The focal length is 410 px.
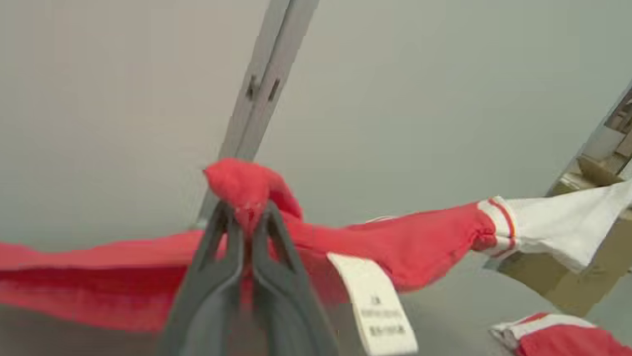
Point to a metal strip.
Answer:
(275,52)

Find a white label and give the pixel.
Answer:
[372, 305]

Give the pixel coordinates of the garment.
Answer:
[73,282]

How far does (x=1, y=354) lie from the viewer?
19.9 centimetres

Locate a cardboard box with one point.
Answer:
(588, 282)

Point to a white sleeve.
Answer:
(565,224)

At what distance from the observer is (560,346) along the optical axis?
430 mm

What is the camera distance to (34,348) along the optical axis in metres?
0.214

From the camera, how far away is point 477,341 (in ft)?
1.447

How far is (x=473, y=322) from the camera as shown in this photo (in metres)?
0.474
